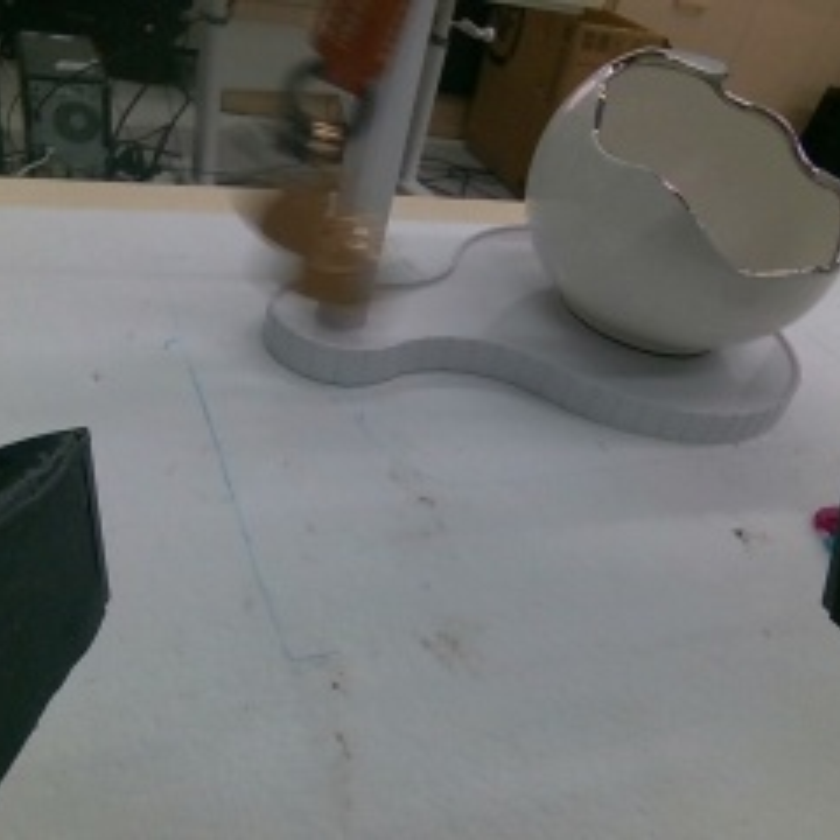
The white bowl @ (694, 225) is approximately 4.9 inches in width.
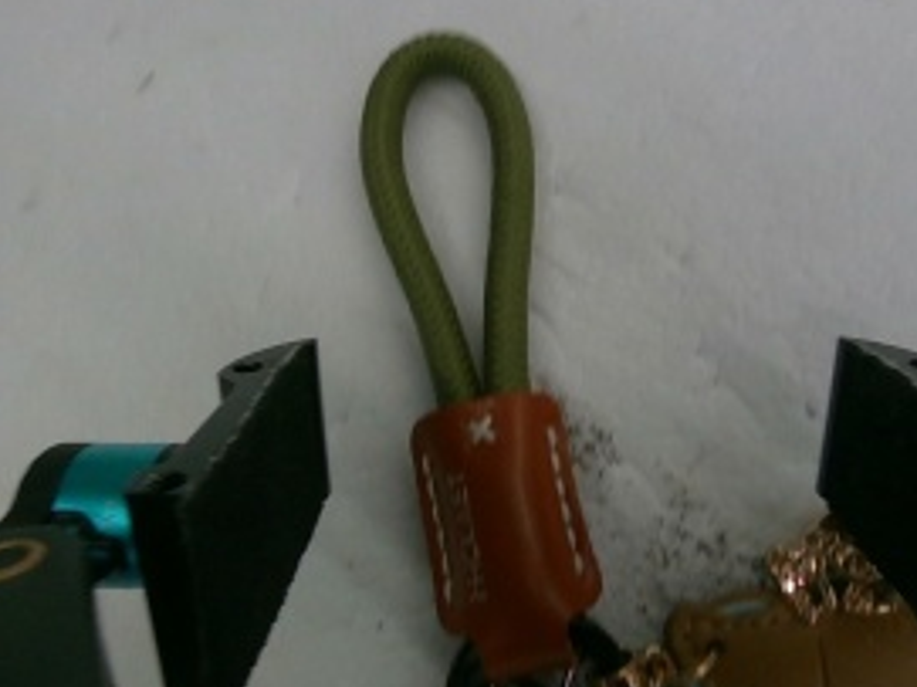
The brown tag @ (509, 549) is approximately 0.9 inches in width.
